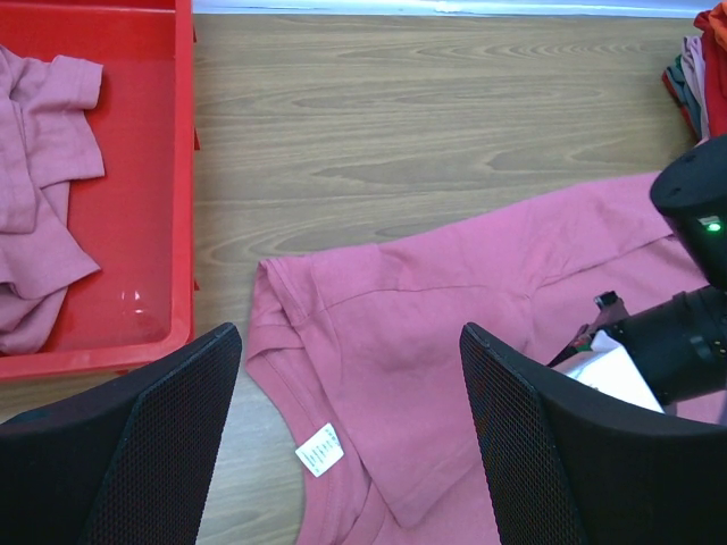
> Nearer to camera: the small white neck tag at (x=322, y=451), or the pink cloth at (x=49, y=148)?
small white neck tag
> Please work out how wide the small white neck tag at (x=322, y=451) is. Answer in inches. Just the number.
1.2
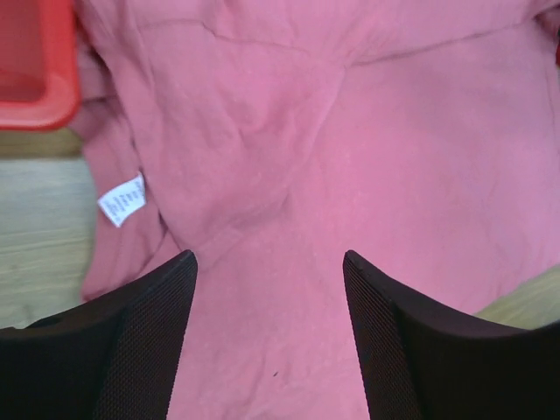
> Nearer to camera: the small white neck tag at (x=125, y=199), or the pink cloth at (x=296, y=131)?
small white neck tag
